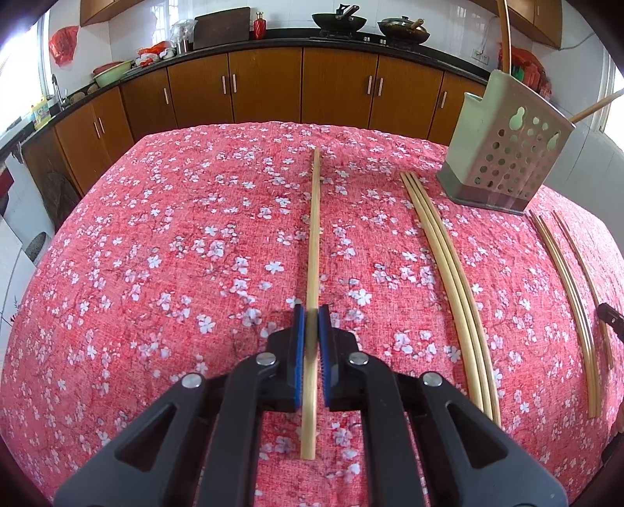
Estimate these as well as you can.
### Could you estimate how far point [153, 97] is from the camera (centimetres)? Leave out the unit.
96.6

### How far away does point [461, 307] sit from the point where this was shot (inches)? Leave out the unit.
5.1

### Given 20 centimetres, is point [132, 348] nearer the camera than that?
yep

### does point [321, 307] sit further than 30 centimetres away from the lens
nope

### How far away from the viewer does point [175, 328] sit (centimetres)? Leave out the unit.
12.0

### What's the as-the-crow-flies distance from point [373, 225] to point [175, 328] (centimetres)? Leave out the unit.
15.6

